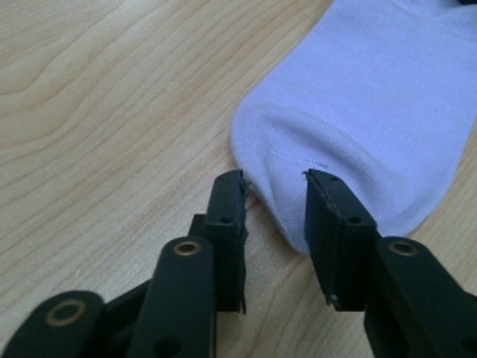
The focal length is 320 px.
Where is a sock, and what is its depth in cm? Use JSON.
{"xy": [361, 111], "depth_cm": 12.1}
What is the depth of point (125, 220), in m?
0.107
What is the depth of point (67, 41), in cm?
13.6
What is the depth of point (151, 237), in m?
0.106
